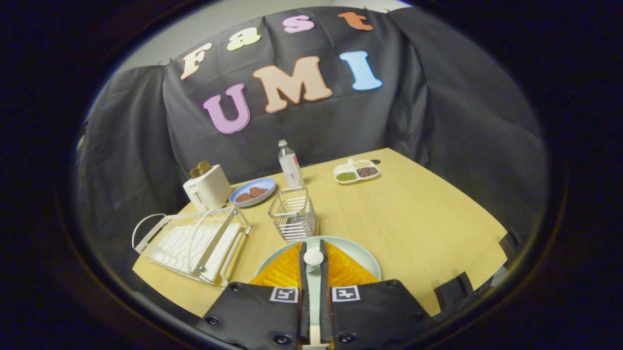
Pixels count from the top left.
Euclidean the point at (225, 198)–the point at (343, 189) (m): 0.517
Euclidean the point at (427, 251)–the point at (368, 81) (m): 0.880
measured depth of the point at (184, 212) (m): 0.662
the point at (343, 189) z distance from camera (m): 0.504
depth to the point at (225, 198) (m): 0.649
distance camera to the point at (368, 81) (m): 0.683
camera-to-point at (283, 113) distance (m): 0.782
